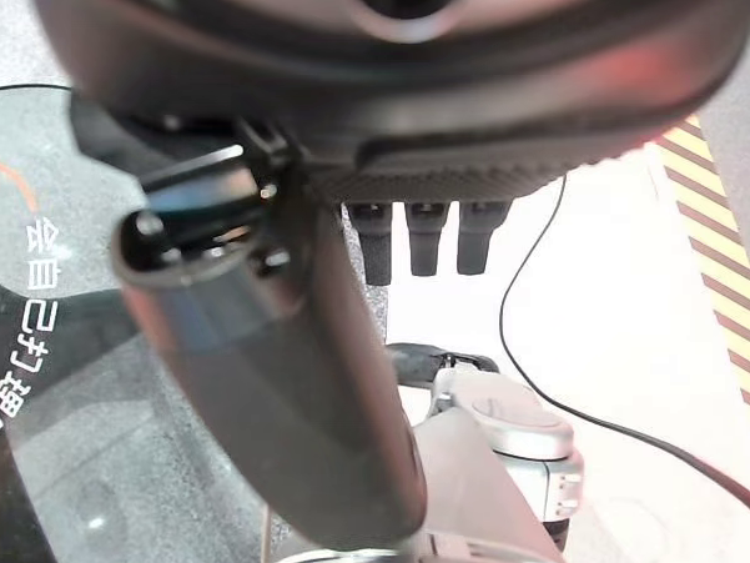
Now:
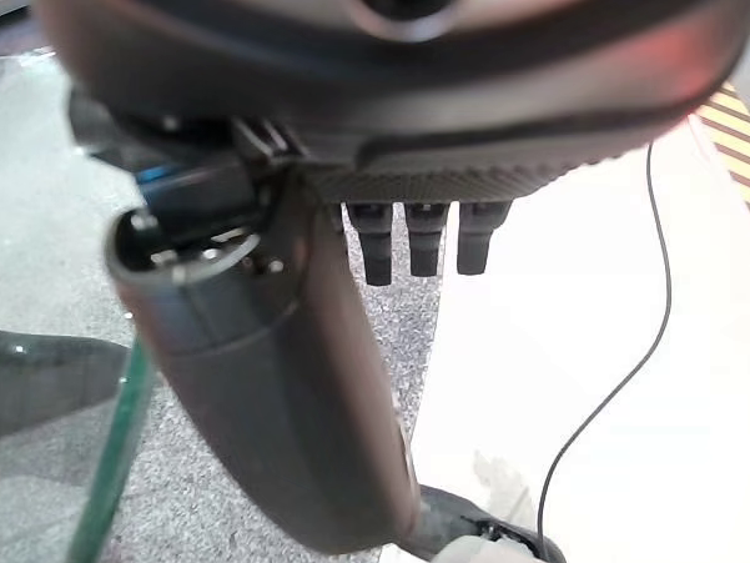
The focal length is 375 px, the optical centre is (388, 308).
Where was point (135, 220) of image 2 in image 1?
on the gripper
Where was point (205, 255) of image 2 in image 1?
on the gripper
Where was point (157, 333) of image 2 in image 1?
on the gripper
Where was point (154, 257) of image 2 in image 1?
on the gripper
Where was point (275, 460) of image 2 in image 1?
on the gripper
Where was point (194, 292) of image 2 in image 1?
on the gripper
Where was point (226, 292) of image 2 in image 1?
on the gripper
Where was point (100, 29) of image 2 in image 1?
on the gripper
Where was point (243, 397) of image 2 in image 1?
on the gripper
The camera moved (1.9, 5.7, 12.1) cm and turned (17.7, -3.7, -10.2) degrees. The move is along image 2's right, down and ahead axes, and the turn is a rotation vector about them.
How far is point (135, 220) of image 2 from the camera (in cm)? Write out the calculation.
In image 1: it moves with the camera, so can't triangulate
Depth by eye: about 5.3 cm
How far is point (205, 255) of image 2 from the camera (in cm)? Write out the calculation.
In image 1: it moves with the camera, so can't triangulate
Depth by eye: about 5.3 cm
